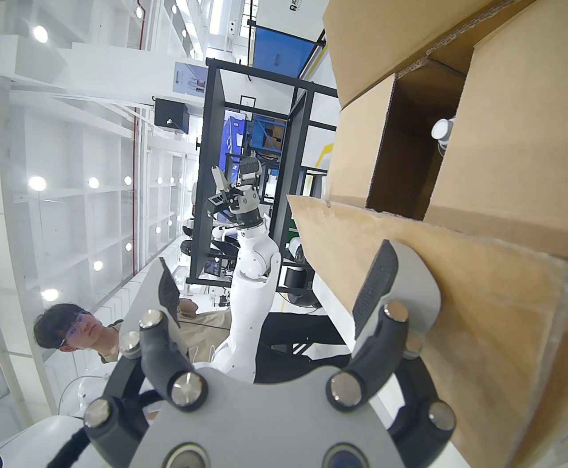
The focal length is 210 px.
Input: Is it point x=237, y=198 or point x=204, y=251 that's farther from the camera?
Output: Point x=204, y=251 sits farther back.
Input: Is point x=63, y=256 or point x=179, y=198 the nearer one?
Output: Looks like point x=63, y=256.
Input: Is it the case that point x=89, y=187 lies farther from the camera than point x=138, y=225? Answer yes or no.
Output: No
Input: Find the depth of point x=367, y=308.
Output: Close to 0.3 feet.
